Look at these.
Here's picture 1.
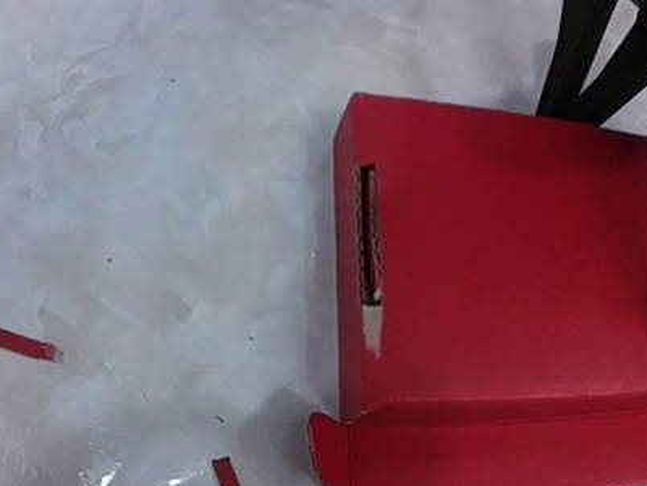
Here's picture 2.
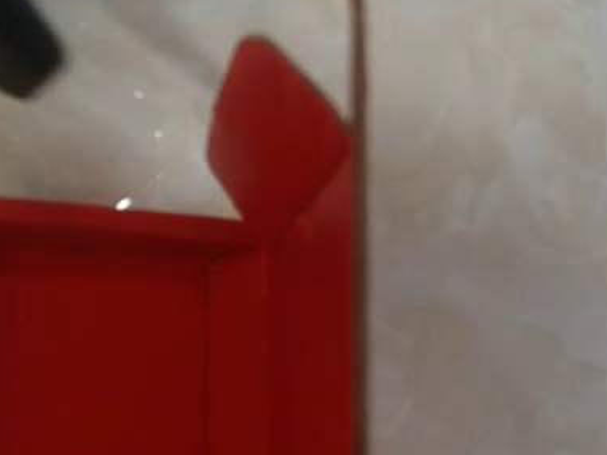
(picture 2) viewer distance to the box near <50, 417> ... 162 mm
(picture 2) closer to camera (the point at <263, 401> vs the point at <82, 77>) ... the point at <263, 401>
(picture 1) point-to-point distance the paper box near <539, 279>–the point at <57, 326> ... 120 mm
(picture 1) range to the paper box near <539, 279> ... 131 mm
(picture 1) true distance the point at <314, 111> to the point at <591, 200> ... 85 mm
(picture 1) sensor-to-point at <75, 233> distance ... 143 mm
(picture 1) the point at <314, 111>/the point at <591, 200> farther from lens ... the point at <314, 111>
